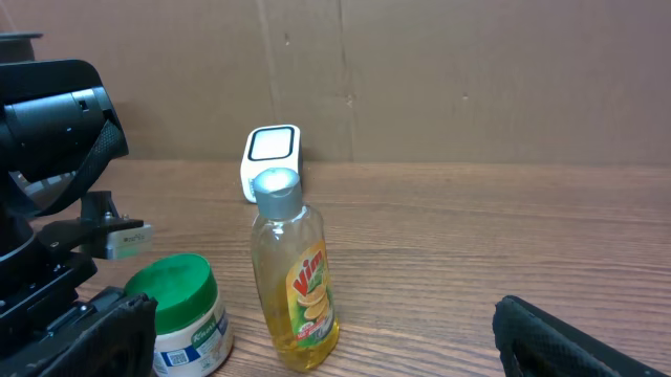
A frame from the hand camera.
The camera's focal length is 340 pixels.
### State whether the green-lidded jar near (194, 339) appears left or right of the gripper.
left

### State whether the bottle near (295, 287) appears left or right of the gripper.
left

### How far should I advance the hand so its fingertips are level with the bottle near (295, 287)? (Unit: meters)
roughly 0.11 m

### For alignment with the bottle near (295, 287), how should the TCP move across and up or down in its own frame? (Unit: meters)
left 0.03 m, then down 0.09 m

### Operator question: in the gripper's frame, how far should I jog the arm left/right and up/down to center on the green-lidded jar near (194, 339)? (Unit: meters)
left 0.10 m, then down 0.14 m

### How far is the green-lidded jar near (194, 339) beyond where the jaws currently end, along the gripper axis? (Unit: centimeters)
roughly 11 cm

